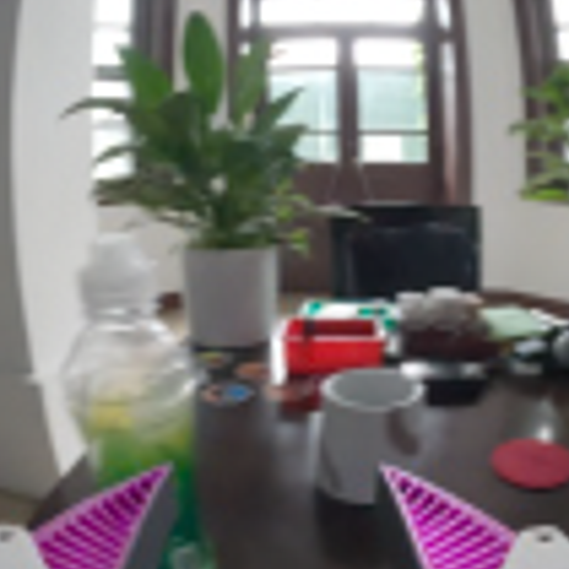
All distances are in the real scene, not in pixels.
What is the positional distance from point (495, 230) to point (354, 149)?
3.896 ft

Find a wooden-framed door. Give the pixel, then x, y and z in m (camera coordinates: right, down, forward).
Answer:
[354,89], at (0.529, -1.449, 3.292)

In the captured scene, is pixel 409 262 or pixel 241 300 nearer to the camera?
pixel 241 300

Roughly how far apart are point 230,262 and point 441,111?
3.021 m

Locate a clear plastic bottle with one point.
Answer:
[138, 371]

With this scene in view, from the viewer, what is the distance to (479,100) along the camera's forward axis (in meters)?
2.872

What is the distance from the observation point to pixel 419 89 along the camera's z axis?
10.513ft

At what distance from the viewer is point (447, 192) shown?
3.184m

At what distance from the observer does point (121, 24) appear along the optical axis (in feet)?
10.132

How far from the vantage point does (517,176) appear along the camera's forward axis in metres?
2.907

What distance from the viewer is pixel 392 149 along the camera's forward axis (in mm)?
3347

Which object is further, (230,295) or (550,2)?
(550,2)

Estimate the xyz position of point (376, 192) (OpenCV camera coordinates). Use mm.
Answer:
(689, -688, 3452)

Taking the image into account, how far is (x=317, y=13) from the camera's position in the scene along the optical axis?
3173 mm

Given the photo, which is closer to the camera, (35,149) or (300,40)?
(35,149)

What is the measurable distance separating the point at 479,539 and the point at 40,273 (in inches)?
53.13

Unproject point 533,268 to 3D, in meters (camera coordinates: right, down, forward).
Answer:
(1.744, -0.114, 2.988)

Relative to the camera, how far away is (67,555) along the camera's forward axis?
88 mm

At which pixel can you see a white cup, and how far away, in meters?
(365, 430), 0.321 meters

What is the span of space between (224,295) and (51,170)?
87.0 cm
